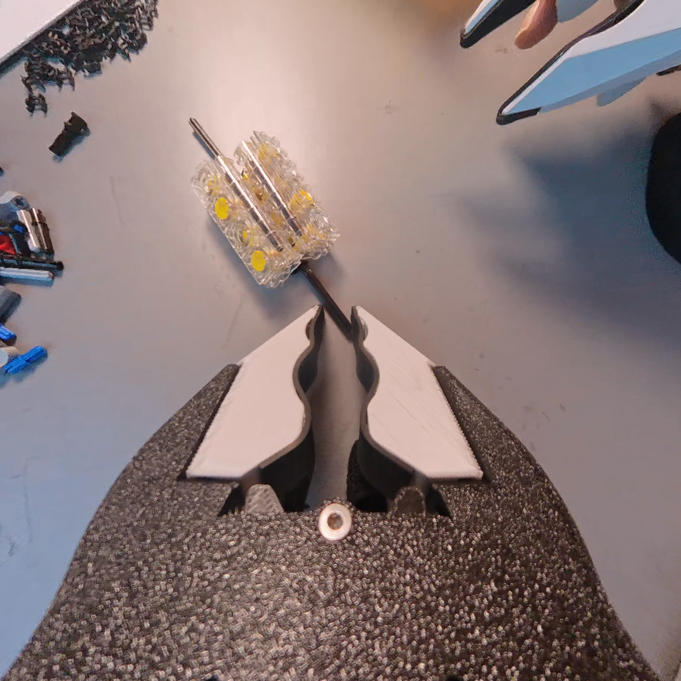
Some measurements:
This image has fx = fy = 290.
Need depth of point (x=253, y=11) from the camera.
0.186 metres
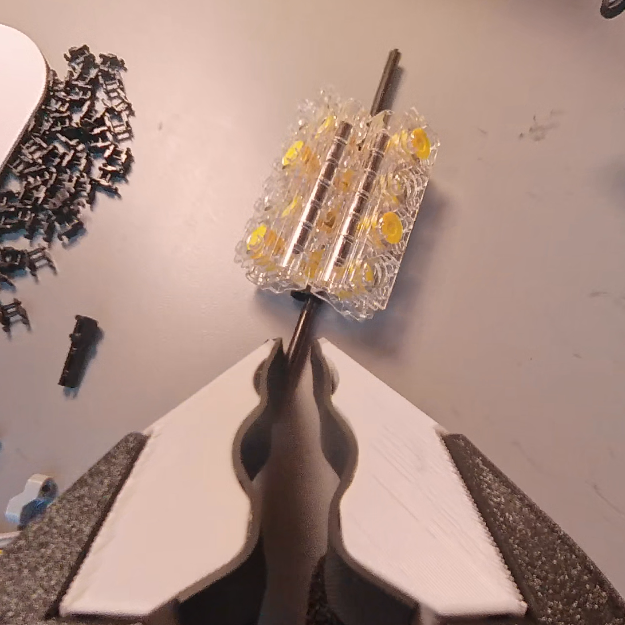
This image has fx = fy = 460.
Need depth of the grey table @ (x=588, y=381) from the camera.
0.151 metres
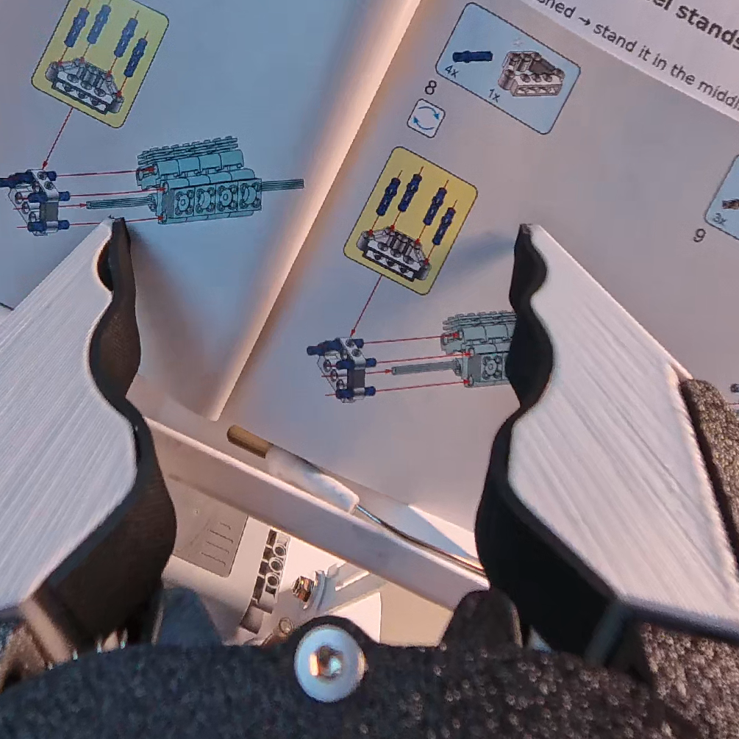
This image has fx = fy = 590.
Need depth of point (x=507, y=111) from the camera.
0.138 metres
